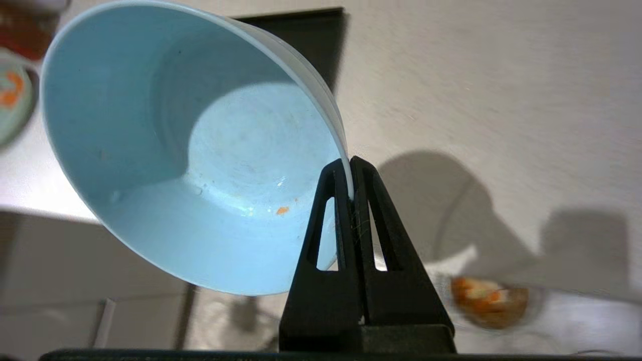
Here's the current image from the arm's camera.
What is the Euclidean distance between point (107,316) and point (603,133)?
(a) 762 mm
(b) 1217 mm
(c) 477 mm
(b)
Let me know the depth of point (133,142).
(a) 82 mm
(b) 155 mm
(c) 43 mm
(b)
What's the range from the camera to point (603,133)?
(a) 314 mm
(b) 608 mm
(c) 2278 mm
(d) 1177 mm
(a)
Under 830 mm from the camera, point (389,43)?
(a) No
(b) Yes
(b)
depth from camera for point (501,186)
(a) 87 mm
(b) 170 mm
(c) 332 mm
(c)
